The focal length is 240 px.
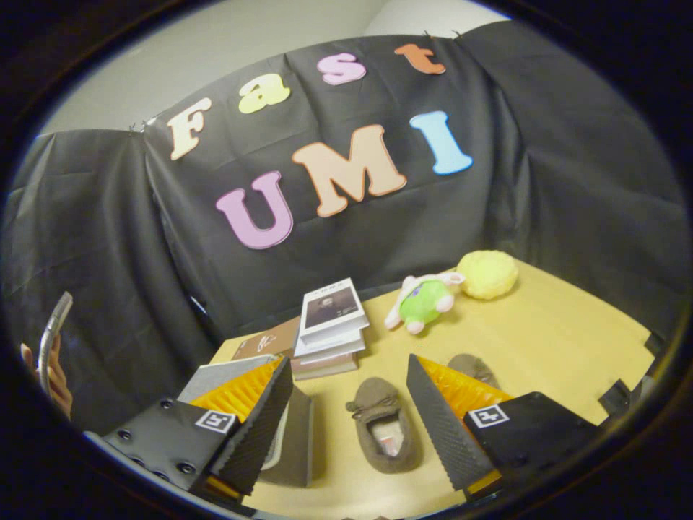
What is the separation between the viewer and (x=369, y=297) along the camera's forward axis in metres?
0.96

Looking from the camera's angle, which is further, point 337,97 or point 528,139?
point 337,97

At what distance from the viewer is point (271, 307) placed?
3.485 feet

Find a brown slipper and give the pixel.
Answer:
(382, 426)

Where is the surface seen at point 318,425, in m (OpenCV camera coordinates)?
(-0.058, 0.375, 0.356)

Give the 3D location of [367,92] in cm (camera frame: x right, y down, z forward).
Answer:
(8.1, -80.5, 74.2)

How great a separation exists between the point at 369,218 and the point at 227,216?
2.068 feet

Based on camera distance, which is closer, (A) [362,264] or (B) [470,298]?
(B) [470,298]

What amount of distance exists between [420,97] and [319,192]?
0.65 metres

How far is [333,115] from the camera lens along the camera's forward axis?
2.605 feet

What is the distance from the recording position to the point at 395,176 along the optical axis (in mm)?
842

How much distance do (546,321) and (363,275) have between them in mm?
737

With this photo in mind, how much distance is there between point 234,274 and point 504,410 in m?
1.13

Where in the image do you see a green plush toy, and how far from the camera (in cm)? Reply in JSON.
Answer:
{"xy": [426, 302], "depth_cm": 53.0}

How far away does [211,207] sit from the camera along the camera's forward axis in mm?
951

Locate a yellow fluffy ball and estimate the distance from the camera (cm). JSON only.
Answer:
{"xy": [489, 274], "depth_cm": 53.1}

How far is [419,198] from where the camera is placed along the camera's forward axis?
854 millimetres

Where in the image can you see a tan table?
(555, 339)

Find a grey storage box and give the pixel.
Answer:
(297, 432)

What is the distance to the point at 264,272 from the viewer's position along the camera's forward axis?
40.09 inches

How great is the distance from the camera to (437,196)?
0.83 metres

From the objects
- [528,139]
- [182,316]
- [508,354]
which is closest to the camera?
[508,354]
